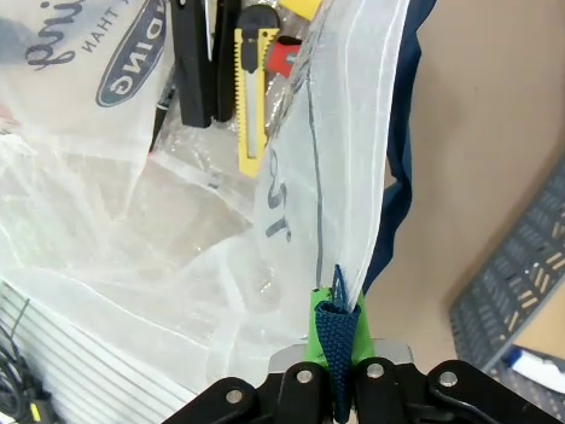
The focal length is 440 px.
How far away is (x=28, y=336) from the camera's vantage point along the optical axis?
0.618 metres

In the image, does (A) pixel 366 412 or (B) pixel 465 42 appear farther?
(B) pixel 465 42

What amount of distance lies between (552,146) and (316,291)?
0.990 ft

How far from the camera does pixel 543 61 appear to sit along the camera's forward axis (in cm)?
30.2

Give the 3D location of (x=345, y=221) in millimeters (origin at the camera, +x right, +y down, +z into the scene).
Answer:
(17, 3, 115)

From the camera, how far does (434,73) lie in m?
0.324

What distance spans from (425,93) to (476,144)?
0.192ft

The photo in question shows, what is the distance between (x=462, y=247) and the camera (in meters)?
0.353

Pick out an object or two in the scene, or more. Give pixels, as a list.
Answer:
- navy strap (411, 44)

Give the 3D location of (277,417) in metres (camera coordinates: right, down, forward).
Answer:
(-0.001, 0.044, 0.087)

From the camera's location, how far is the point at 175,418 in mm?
87

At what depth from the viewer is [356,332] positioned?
0.116 metres

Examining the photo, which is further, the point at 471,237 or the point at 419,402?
the point at 471,237

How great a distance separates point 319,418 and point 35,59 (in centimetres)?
14.8

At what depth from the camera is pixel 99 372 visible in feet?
1.186

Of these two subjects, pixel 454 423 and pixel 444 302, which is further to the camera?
pixel 444 302

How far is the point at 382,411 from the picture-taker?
84 millimetres

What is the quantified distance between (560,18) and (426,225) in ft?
0.701
